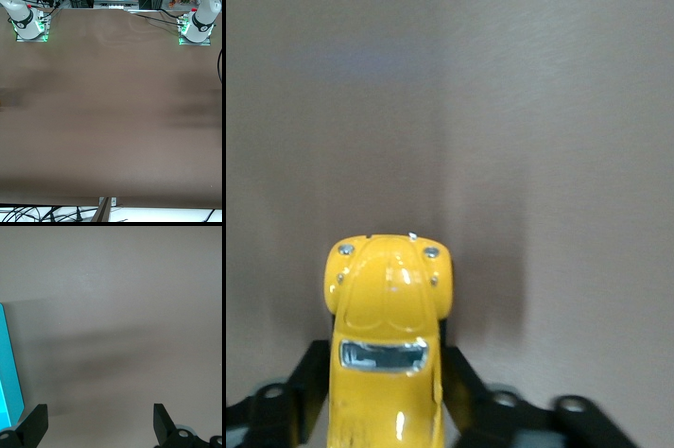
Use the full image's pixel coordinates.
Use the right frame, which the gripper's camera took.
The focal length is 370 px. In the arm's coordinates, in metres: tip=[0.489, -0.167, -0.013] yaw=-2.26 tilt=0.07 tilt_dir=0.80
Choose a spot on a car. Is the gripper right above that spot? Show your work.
Car: pixel (387, 331)
Spot straight below the gripper: (388, 361)
Error right in the image ~ 0.005 m
Error up in the image ~ 0.029 m
Image right, in the arm's axes = (cos(yaw), sin(yaw)) = (cos(-2.26), sin(-2.26)) = (-0.636, -0.772)
Image up, in the arm's axes = (-sin(yaw), cos(yaw)) = (0.772, -0.636)
Move = error right * image right + error up * image up = 0.005 * (-0.636, -0.772) + 0.029 * (0.772, -0.636) = (0.019, -0.022) m
New position = tip + move = (0.489, -0.167) + (0.019, -0.022) = (0.508, -0.189) m
Distance to move = sqrt(0.019**2 + (-0.022)**2) = 0.029 m
Lined up (within 0.02 m)? 0.029 >= 0.02, so no
